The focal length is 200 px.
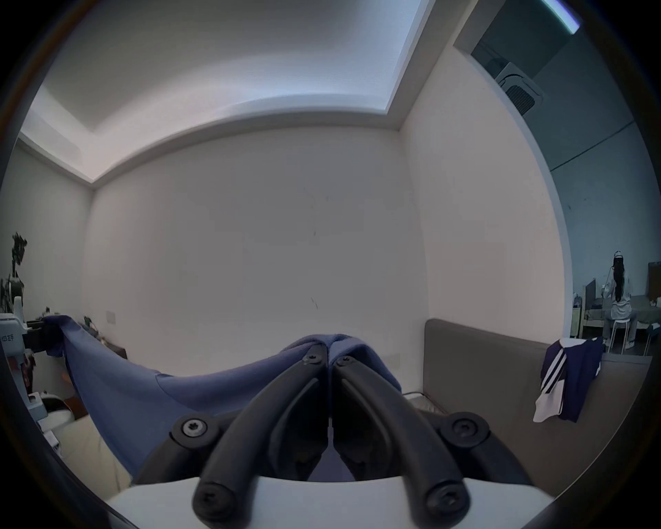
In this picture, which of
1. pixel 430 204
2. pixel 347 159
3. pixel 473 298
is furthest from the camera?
pixel 347 159

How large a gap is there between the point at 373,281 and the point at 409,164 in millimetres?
860

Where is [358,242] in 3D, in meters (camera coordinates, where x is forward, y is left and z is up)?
(1.083, -0.159, 0.122)

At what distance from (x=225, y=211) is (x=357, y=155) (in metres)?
0.91

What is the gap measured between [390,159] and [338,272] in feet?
2.78

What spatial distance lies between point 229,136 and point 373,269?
136.5cm

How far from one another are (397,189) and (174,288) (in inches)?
61.12

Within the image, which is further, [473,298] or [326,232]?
[326,232]

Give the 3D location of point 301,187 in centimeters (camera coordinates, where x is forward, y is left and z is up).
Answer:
(109.2, 17.3, 45.7)

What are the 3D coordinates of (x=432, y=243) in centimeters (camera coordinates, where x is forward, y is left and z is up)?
(102.5, -58.5, 12.3)

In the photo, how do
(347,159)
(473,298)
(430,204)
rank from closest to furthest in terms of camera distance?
(473,298) → (430,204) → (347,159)

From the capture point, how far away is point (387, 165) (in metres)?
1.15

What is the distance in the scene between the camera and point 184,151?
1.06 metres

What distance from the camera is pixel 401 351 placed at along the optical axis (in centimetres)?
103.9

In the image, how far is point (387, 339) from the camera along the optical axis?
1041 millimetres

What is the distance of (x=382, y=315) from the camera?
1.05 m

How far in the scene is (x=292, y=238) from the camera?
1.06 m

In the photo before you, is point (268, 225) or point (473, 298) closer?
point (473, 298)

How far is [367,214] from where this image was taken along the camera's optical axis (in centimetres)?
110.5

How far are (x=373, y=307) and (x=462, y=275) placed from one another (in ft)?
1.65

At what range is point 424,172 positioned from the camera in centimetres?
102.6

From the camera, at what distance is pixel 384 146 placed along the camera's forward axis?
1.17 meters

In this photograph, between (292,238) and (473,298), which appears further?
(292,238)
